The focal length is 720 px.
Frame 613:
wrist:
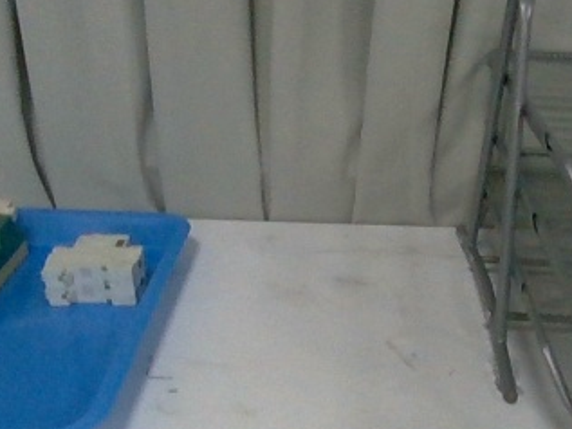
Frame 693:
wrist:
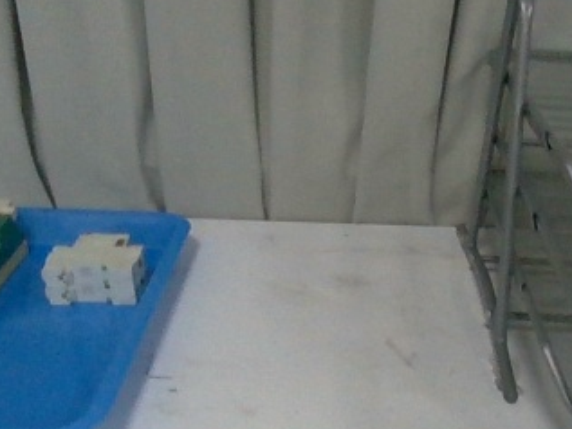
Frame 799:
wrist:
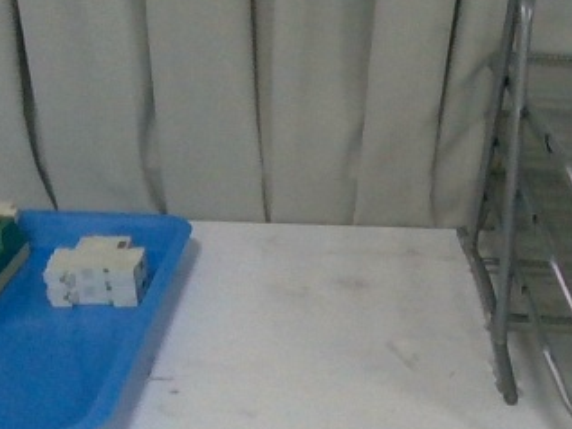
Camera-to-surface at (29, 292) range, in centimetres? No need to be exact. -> 66 cm
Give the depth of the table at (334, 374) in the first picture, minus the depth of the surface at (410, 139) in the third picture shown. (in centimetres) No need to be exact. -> -16 cm
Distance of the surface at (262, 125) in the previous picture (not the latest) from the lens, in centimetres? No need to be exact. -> 71 cm
